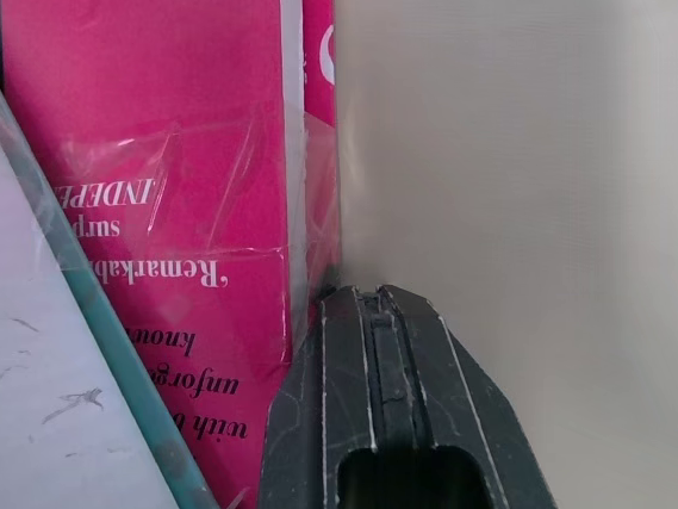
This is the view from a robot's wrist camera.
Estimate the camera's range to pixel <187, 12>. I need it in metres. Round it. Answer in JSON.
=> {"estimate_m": 0.09}
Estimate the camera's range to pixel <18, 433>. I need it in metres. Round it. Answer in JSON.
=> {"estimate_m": 0.07}
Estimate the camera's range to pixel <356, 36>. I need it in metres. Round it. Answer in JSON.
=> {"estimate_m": 0.11}
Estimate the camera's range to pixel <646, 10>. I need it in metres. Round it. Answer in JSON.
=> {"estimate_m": 0.09}
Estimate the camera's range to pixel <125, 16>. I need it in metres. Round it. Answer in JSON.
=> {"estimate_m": 0.09}
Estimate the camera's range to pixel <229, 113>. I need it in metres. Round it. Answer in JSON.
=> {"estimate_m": 0.09}
